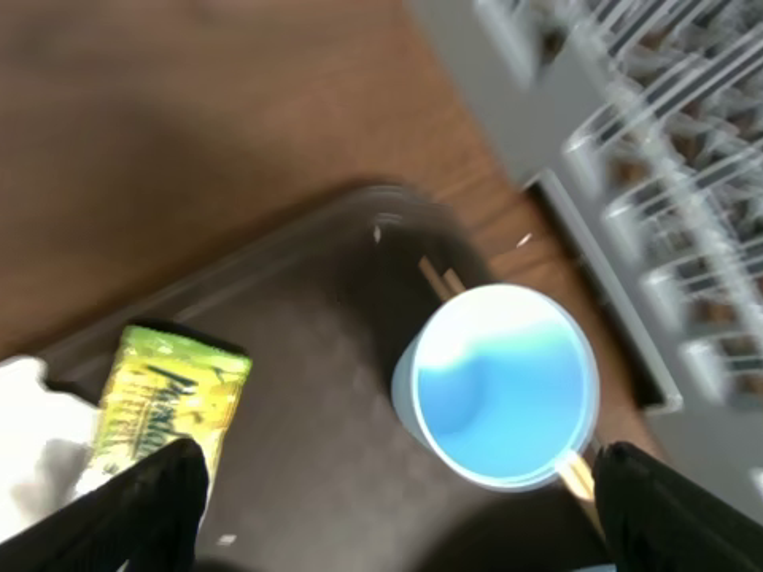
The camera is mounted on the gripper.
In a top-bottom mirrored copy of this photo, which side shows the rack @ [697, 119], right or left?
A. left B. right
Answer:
B
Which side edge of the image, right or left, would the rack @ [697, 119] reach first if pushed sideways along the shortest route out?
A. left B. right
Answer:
B
